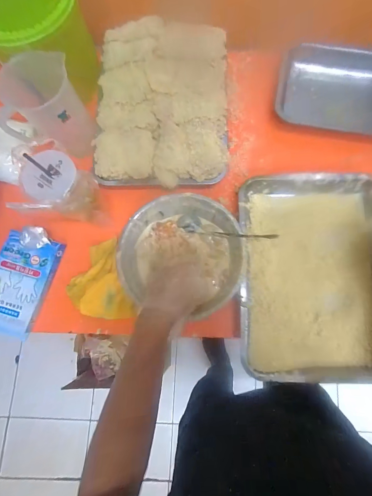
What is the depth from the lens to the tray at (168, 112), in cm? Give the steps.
Edge pixels: (160, 17), (160, 184)
True size across the view: about 35.0 cm
Size in pixels = 184 - 17 = 167 px
Focal length: about 260 px
Depth = focal length * true size / size in pixels = 260 * 35.0 / 167 = 54.5 cm
